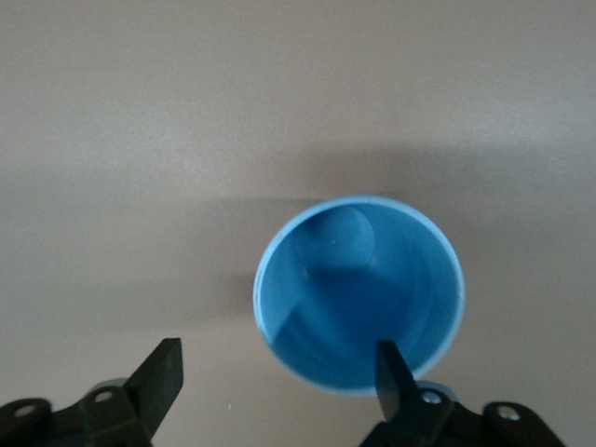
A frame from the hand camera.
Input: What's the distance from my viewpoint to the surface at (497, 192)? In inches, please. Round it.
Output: Roughly 9 in.
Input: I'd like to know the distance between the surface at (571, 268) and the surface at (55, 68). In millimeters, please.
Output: Roughly 350 mm.
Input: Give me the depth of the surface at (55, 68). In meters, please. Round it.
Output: Roughly 0.22 m.
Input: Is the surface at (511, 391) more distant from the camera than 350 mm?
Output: No.
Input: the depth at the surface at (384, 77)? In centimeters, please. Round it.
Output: Roughly 22 cm.
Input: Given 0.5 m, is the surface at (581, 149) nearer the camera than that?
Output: Yes.
